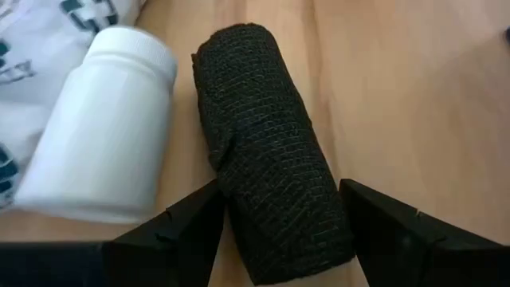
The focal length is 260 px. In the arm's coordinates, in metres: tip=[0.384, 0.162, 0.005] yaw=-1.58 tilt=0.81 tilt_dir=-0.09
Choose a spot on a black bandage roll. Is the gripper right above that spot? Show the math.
Black bandage roll: pixel (267, 151)
Where the gripper would land: (281, 188)
Offset right in the picture ~ -0.010 m
Offset up in the picture ~ 0.004 m
Picture right, in the arm's axes = (cos(yaw), sin(yaw)) = (cos(-1.58), sin(-1.58)) = (-0.009, -1.000)
Picture up, in the arm's axes = (-sin(yaw), cos(yaw)) = (1.000, -0.009)
Move = offset right * picture right + offset up * picture up = -0.010 * (-0.009, -1.000) + 0.004 * (1.000, -0.009) = (0.004, 0.010) m
Target = tip + move = (0.384, 0.162) + (0.004, 0.010) = (0.388, 0.172) m
Length of the move = sqrt(0.004**2 + 0.010**2) = 0.011 m
Lined up (within 0.02 m)? 0.011 < 0.02, so yes
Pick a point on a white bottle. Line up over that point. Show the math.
White bottle: pixel (100, 127)
Where the gripper would land: (281, 188)
Offset right in the picture ~ -0.065 m
Offset up in the picture ~ 0.010 m
Picture right, in the arm's axes = (cos(yaw), sin(yaw)) = (cos(-1.58), sin(-1.58)) = (-0.009, -1.000)
Picture up, in the arm's axes = (-sin(yaw), cos(yaw)) = (1.000, -0.009)
Move = offset right * picture right + offset up * picture up = -0.065 * (-0.009, -1.000) + 0.010 * (1.000, -0.009) = (0.011, 0.065) m
Target = tip + move = (0.384, 0.162) + (0.011, 0.065) = (0.395, 0.227) m
Length of the move = sqrt(0.011**2 + 0.065**2) = 0.066 m
Lined up to begin with (within 0.02 m)? 0.066 >= 0.02, so no
